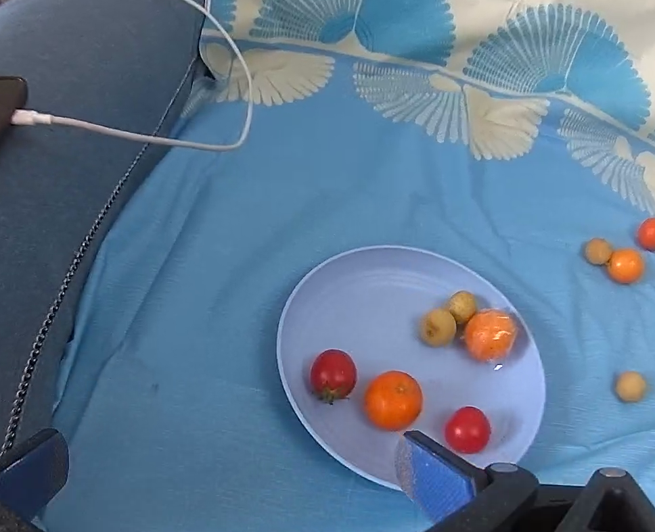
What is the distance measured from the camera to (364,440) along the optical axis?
298mm

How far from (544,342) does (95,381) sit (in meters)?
0.340

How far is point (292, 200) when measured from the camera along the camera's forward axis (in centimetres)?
43.5

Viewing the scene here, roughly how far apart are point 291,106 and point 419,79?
17.8cm

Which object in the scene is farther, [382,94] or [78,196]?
[382,94]

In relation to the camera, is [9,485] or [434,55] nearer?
[9,485]

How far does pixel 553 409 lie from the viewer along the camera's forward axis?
13.40 inches

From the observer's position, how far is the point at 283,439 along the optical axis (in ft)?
0.958

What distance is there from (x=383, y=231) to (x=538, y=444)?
21.2 cm

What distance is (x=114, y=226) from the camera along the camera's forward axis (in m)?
0.370

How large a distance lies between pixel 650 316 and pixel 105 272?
1.630 feet

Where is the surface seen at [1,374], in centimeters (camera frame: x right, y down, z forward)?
(-17.2, 5.6, 22.3)

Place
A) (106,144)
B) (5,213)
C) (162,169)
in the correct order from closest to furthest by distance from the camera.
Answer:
(5,213) → (106,144) → (162,169)

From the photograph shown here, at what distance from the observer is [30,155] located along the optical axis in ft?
0.819

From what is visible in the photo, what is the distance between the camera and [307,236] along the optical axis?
40.9cm

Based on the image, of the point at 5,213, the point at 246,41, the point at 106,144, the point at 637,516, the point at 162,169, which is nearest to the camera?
the point at 637,516

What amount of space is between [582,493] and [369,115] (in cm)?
51.6

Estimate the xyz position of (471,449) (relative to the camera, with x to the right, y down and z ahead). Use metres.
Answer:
(0.095, 0.113, 0.295)

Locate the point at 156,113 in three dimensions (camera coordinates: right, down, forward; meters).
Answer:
(-0.148, -0.140, 0.419)

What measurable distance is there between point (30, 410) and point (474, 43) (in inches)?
24.37

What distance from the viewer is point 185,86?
1.632 feet

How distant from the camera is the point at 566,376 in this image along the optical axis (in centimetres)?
36.2

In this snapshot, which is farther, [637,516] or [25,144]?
[25,144]
